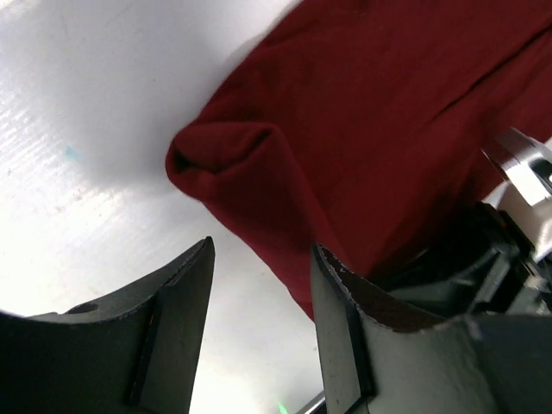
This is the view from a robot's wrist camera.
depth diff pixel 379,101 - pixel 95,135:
5 centimetres
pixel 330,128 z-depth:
19 centimetres
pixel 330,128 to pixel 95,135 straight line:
12 centimetres
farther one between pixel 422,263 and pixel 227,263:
Pixel 422,263
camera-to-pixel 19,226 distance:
15 centimetres
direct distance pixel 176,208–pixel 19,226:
7 centimetres
